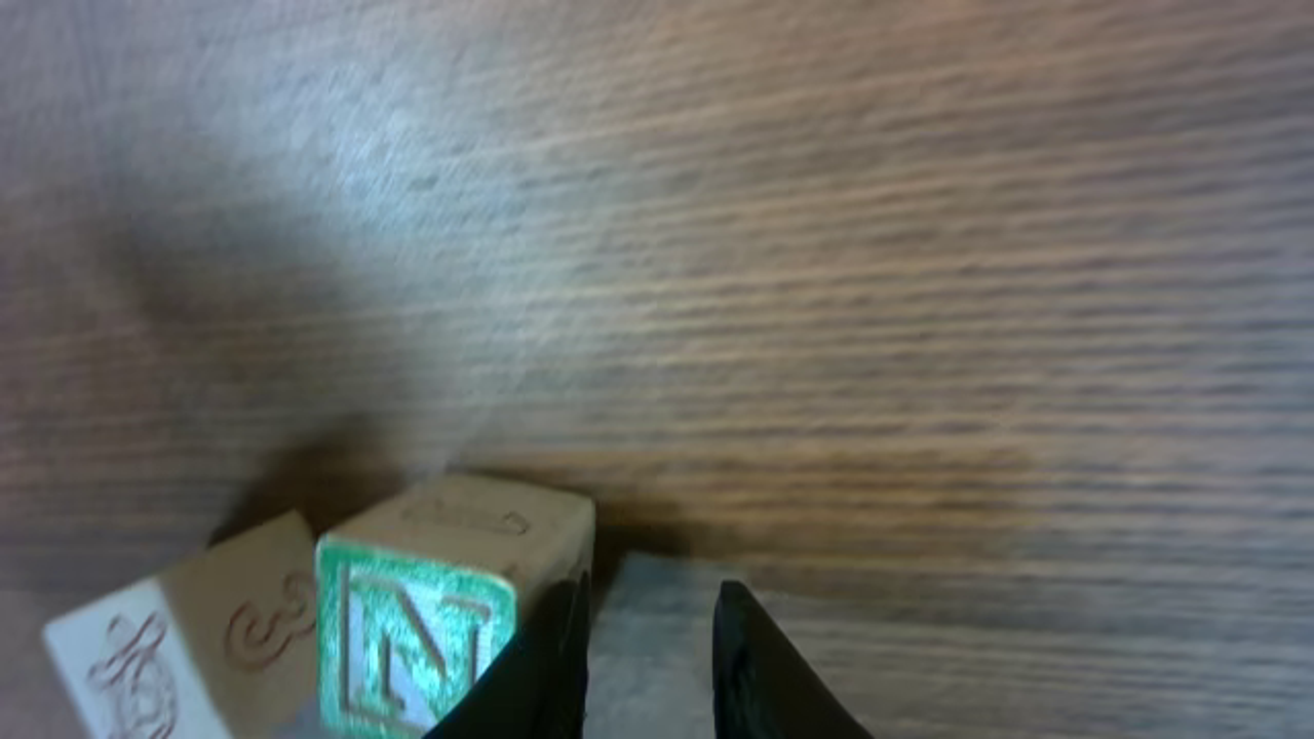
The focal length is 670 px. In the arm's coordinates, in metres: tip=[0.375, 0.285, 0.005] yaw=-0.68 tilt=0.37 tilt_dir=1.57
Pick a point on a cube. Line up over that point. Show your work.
Cube: at (440, 565)
Spot straight below the gripper: (672, 567)
Offset right in the picture: about -0.025 m
Offset up in the picture: about 0.010 m
Picture right, in the arm's axes = (cos(yaw), sin(yaw)) = (cos(-0.68), sin(-0.68)) = (0.778, -0.629)
Picture up, in the arm's axes = (-sin(yaw), cos(yaw)) = (0.629, 0.778)
Move = offset right * picture right + offset up * picture up = -0.025 * (0.778, -0.629) + 0.010 * (0.629, 0.778) = (-0.013, 0.024) m
Target = tip + move = (0.375, 0.285) + (-0.013, 0.024) = (0.362, 0.309) m
Distance to move = sqrt((-0.013)^2 + 0.024^2) = 0.027 m
Lined up to begin with (within 0.02 m)? 0.027 >= 0.02, so no
